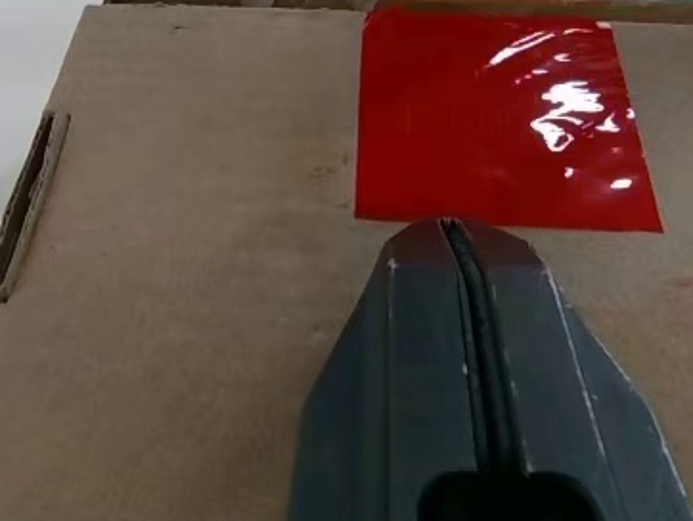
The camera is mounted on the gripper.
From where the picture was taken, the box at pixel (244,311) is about 10 cm away.
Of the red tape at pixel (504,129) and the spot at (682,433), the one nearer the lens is the spot at (682,433).
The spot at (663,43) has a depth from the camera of 13 cm.
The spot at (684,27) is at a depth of 13 cm.
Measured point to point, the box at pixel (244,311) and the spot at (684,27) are 9 cm apart.
